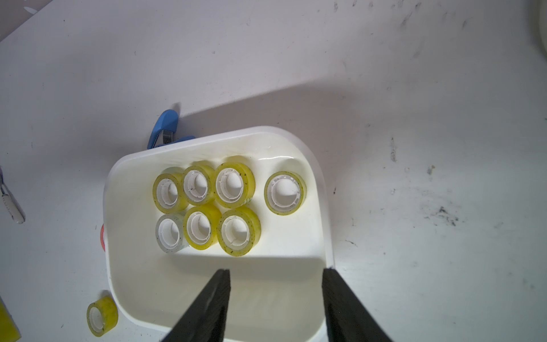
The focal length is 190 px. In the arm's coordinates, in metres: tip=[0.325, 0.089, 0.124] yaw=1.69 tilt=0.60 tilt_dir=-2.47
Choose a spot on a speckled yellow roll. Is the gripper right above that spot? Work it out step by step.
Speckled yellow roll: pixel (238, 229)
Spot straight below the gripper: (310, 225)
Gap right in the picture ≈ -0.087 m
Gap up in the picture ≈ -0.013 m
Picture right, in the arm's axes = (cos(yaw), sin(yaw)) = (cos(1.69), sin(1.69)) = (-0.119, 0.993)
Picture up, in the arm's axes = (-sin(yaw), cos(yaw)) = (-0.993, -0.119)
Move = gap right × picture right + gap up × picture up = -0.087 × (-0.119, 0.993) + (-0.013) × (-0.993, -0.119) = (0.023, -0.085) m
Target = tip + move = (0.325, 0.089) + (0.023, -0.085) = (0.348, 0.004) m
Length of the move = √(0.023² + (-0.085)²) = 0.088 m
Lined up (within 0.02 m)? 0.088 ≥ 0.02, so no
